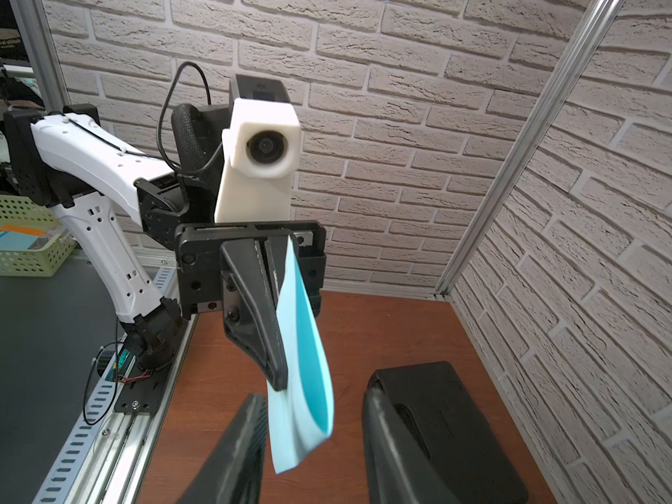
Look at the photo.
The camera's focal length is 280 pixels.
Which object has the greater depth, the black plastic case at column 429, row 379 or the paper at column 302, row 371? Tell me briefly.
The black plastic case is the more distant one.
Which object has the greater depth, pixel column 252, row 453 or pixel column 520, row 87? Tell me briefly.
Pixel column 520, row 87 is the more distant one.
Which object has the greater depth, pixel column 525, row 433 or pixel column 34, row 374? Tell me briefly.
Pixel column 525, row 433 is the more distant one.
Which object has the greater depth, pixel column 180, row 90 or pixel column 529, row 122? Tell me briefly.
Pixel column 529, row 122 is the more distant one.
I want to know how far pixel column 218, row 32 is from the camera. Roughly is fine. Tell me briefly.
It's 52 centimetres away.
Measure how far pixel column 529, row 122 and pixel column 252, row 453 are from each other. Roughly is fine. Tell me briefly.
~83 centimetres
